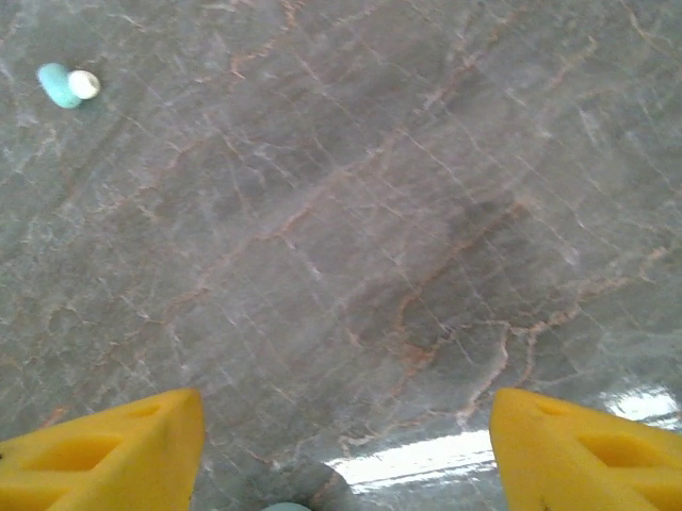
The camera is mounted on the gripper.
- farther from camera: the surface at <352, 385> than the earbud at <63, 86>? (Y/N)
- N
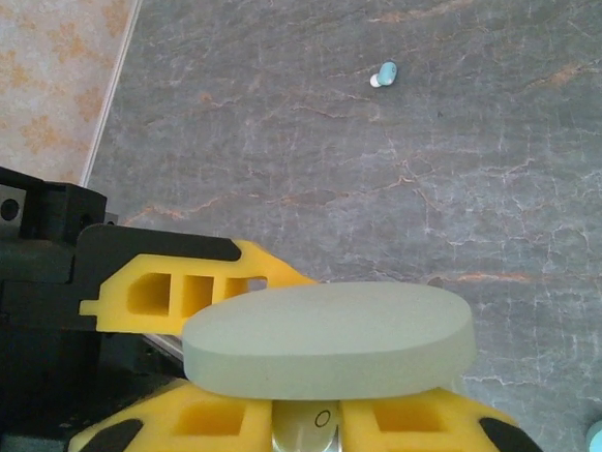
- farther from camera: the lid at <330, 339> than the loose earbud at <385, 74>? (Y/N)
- N
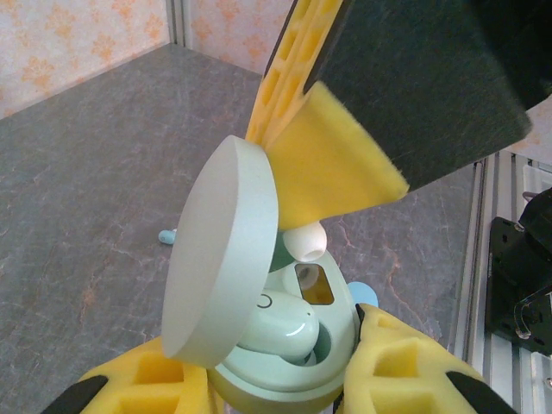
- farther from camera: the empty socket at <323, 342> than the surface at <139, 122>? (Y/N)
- N
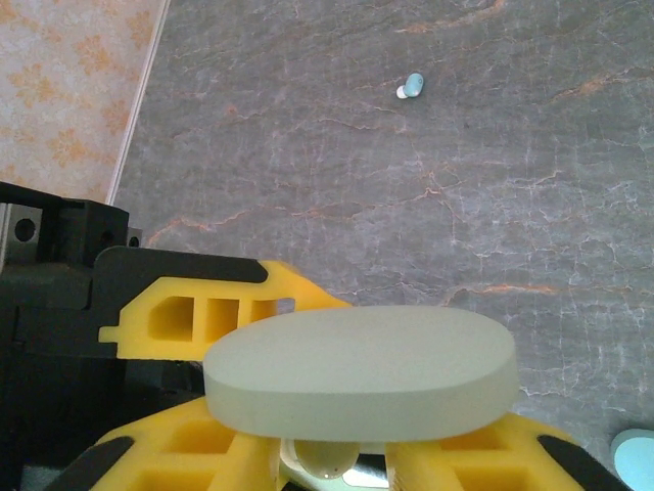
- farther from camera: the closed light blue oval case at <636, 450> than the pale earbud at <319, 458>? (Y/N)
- Y
